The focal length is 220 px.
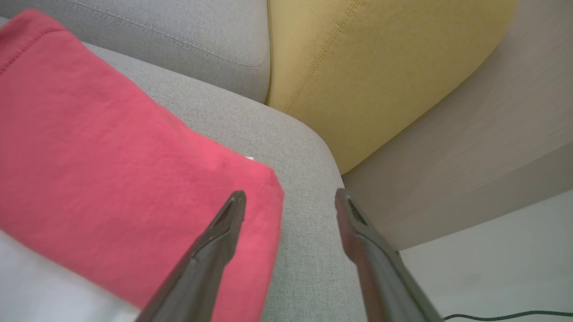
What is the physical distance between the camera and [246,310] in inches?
5.18

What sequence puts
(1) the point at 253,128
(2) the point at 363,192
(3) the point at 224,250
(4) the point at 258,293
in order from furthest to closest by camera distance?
(2) the point at 363,192
(1) the point at 253,128
(4) the point at 258,293
(3) the point at 224,250

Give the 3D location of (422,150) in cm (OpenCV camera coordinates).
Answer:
(29.8, -6.1, 47.9)

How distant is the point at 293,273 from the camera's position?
210mm

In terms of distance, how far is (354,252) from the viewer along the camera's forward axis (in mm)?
80

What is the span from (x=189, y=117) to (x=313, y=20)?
11.13 inches

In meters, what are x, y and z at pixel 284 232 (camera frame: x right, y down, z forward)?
(-0.002, 0.056, 0.231)

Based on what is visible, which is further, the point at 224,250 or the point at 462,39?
the point at 462,39

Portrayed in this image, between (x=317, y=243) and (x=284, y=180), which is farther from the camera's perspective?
(x=284, y=180)

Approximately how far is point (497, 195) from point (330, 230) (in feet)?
1.19

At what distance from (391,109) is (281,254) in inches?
14.65

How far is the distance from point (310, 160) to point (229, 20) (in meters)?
0.37

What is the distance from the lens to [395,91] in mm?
400

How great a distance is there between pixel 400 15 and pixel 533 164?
12.34 inches

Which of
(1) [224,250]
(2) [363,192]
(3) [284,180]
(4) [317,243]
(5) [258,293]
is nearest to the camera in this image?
(1) [224,250]

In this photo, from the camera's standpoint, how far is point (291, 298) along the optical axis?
0.642 ft

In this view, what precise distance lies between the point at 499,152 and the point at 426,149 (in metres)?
0.13

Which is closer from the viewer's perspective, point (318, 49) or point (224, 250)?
point (224, 250)

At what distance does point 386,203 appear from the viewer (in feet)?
1.78

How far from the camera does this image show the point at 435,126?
463mm

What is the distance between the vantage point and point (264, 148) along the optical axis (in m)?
0.29

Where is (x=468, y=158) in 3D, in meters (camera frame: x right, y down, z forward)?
(0.340, -0.038, 0.405)

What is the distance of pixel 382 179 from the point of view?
0.56 meters
